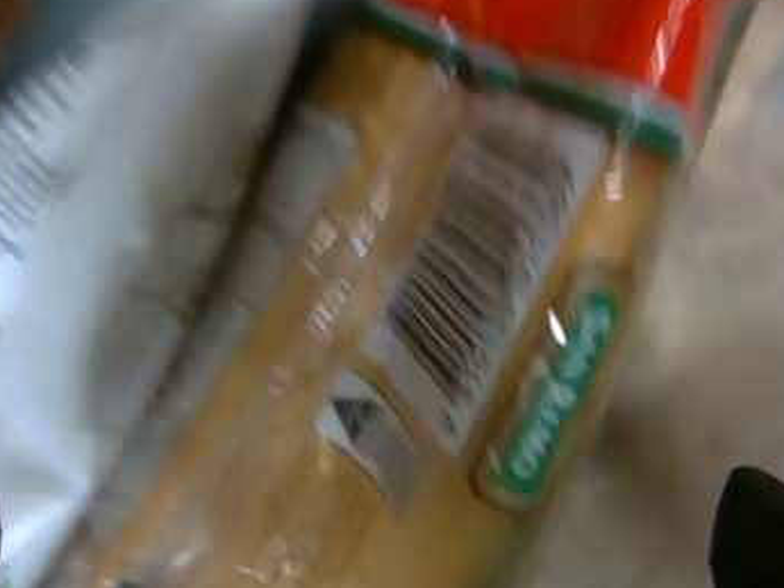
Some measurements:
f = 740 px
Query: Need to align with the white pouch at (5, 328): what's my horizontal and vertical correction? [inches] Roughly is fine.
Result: Before approaching the white pouch, the arm must first move 2 in to the left and 0 in up.
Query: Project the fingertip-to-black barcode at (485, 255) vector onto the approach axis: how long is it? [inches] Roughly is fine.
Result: The black barcode at (485, 255) lies ahead of the gripper tips, along the gripper axis, by 1 in.
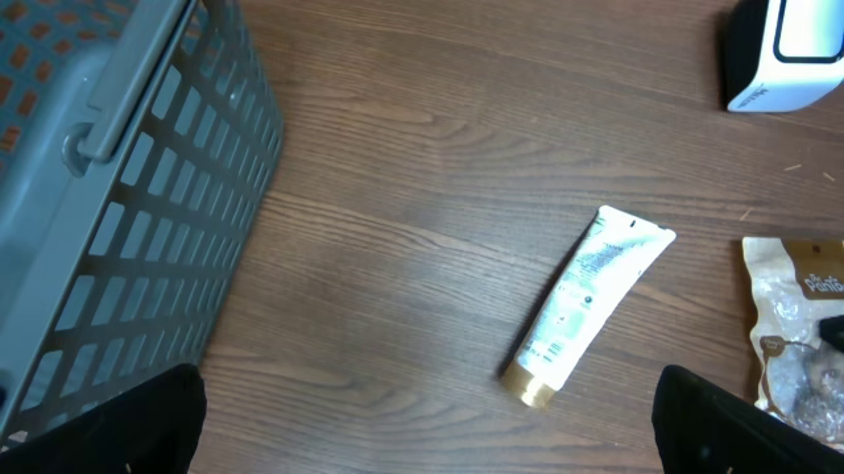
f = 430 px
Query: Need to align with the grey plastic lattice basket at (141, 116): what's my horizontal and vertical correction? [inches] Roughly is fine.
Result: Before approaching the grey plastic lattice basket, the arm must first move 5 in to the left and 1 in up.
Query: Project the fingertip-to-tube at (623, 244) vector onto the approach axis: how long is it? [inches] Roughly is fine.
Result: The tube lies ahead of the gripper tips, along the gripper axis, by 12 in.
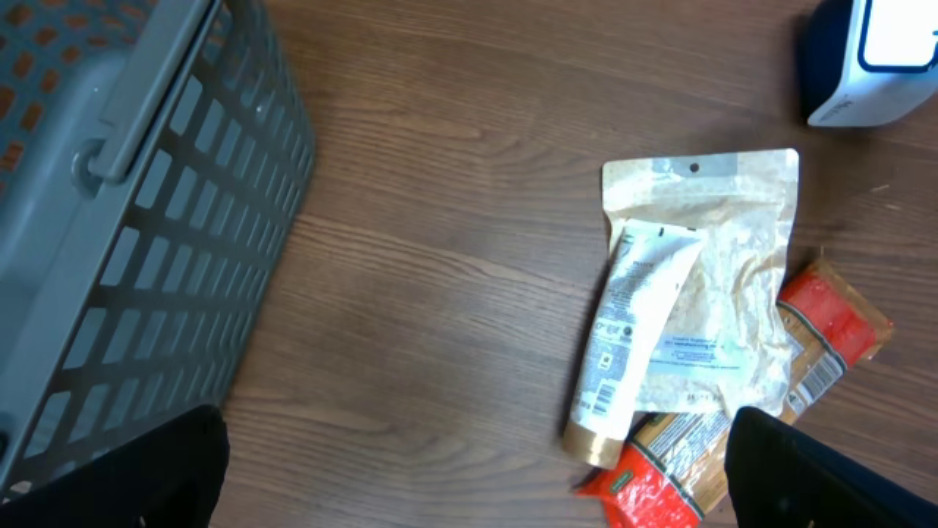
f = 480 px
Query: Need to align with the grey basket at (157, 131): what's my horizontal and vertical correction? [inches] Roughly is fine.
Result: Before approaching the grey basket, the arm must first move 5 in to the left and 2 in up.
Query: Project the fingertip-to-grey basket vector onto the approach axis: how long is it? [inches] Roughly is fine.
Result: The grey basket lies ahead of the gripper tips, along the gripper axis, by 5 in.
